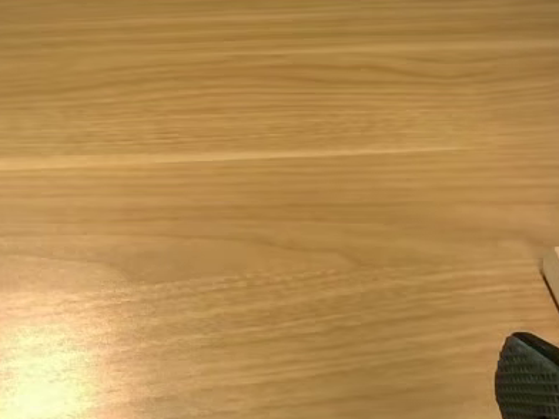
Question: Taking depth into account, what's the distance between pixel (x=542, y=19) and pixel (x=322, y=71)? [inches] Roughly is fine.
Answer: About 8 in

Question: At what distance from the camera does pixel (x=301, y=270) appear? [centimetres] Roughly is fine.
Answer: About 26 cm

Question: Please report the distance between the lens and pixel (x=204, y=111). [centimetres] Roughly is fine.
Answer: About 34 cm

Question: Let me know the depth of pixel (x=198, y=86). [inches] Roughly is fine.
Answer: About 14 in

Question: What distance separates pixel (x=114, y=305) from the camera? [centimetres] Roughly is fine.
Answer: About 24 cm

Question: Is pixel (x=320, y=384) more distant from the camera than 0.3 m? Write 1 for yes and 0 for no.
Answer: 0

